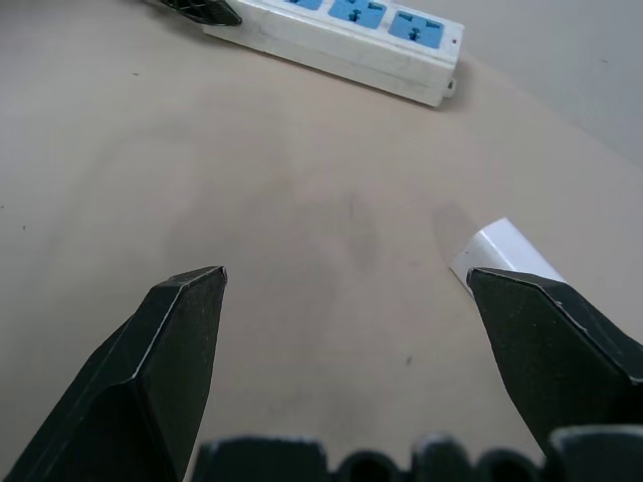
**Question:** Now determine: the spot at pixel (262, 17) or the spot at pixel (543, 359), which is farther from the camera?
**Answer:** Of the spot at pixel (262, 17) and the spot at pixel (543, 359), the more distant from the viewpoint is the spot at pixel (262, 17).

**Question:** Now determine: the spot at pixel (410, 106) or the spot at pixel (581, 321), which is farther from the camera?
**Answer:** Of the spot at pixel (410, 106) and the spot at pixel (581, 321), the more distant from the viewpoint is the spot at pixel (410, 106).

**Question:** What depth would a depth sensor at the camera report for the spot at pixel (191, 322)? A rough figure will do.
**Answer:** From the lens, the spot at pixel (191, 322) is about 8 cm away.

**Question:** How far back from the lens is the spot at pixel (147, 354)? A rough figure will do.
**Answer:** From the viewpoint of this photo, the spot at pixel (147, 354) is 6 cm away.

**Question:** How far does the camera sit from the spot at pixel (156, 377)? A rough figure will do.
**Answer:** By my estimate, the spot at pixel (156, 377) is 6 cm from the camera.

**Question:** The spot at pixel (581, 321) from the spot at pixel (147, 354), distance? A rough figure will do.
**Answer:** The actual distance between the spot at pixel (581, 321) and the spot at pixel (147, 354) is close to 7 cm.

